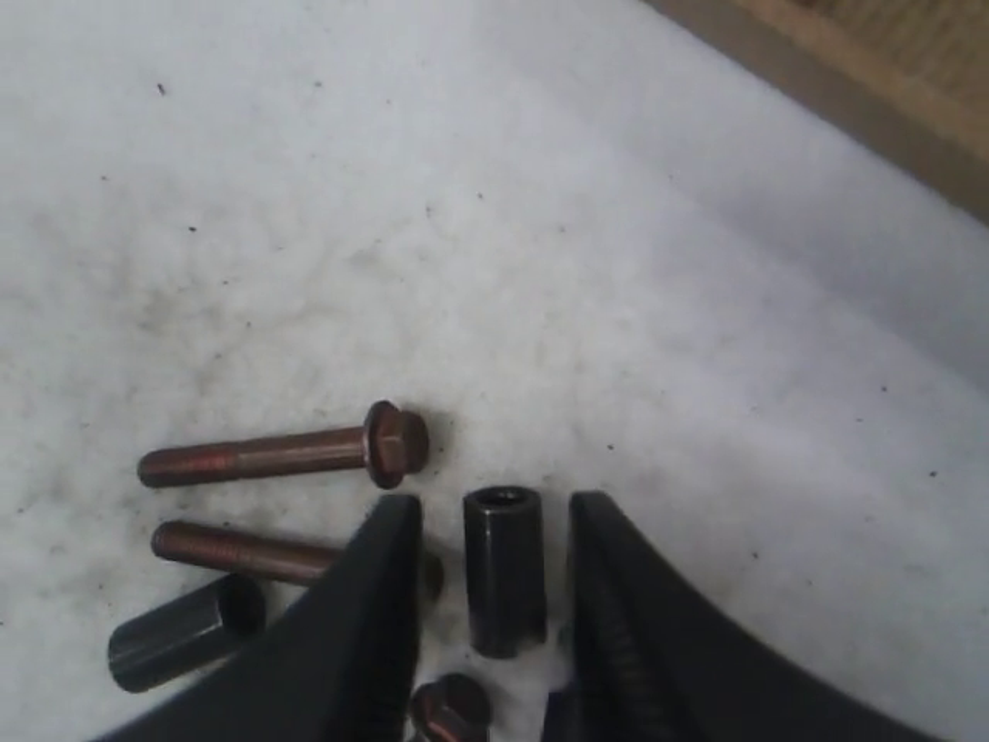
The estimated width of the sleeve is 1.7 centimetres.
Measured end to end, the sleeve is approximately 3.6 centimetres.
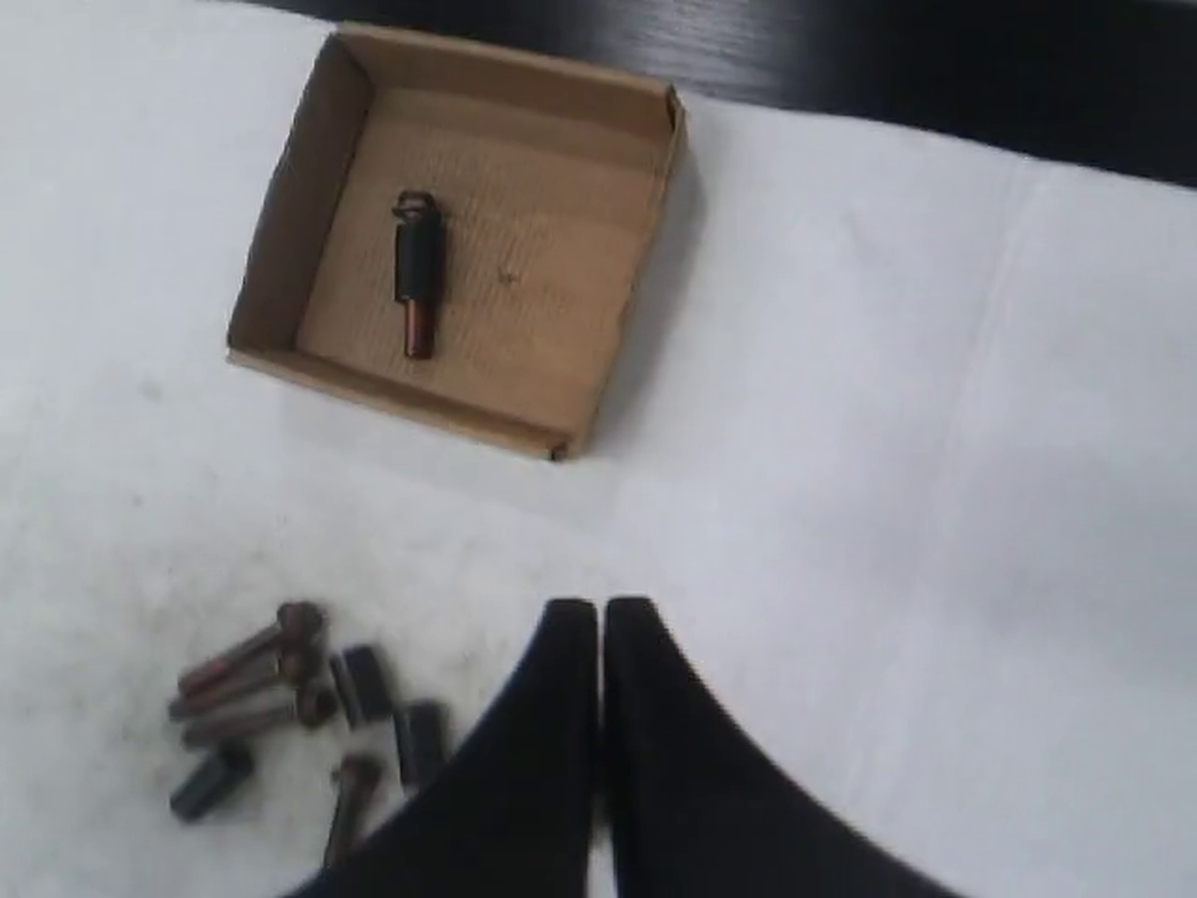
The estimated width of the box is 16.3 centimetres.
